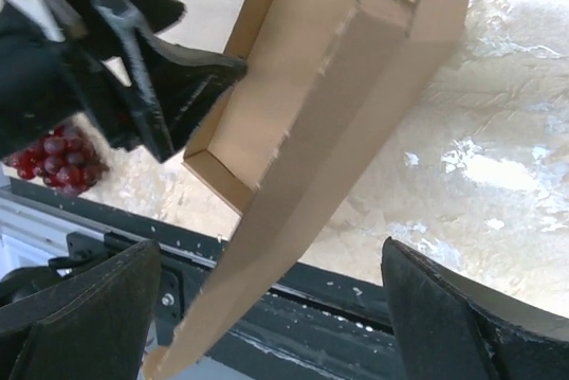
**Sorting detections by x ascending, would the black arm mount at pixel x=2, y=84 come before or after an object sitting exactly at the image centre?**
before

**Suppose someone pokes the black arm mount at pixel x=2, y=84 so it slides left in the picture; does it go toward the centre or away from the centre of the frame?**
away from the centre

